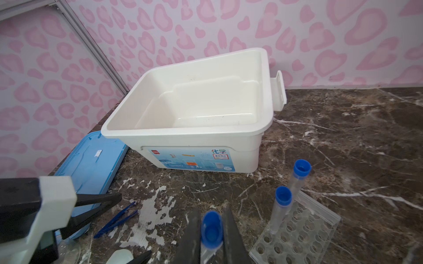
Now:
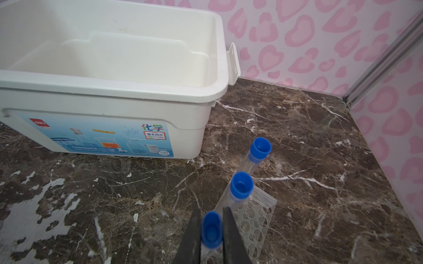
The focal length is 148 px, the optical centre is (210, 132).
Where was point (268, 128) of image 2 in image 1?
[331, 139]
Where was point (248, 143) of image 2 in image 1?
[307, 157]
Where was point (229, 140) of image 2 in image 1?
[286, 154]
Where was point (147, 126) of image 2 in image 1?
[215, 150]
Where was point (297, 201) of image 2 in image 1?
[374, 222]
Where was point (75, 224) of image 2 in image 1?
[174, 217]
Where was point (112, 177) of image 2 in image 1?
[193, 186]
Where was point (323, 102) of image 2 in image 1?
[418, 98]
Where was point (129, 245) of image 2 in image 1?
hidden
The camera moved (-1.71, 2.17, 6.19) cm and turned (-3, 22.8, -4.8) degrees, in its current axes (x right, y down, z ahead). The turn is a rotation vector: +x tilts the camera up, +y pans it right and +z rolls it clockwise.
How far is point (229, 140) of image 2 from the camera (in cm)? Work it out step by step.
Same point in image 1: (286, 154)
Lens distortion: small
Without the rotation = (286, 154) rotated by (3, -22.8, 4.8) degrees = (220, 147)
Parallax in x = 220 − 229 = -9 px, too small to triangulate
Depth ≈ 32.7 cm
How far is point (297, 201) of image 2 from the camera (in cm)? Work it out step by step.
Same point in image 1: (374, 222)
Lens distortion: small, but non-square pixels can throw off triangulation
Depth ≈ 26.4 cm
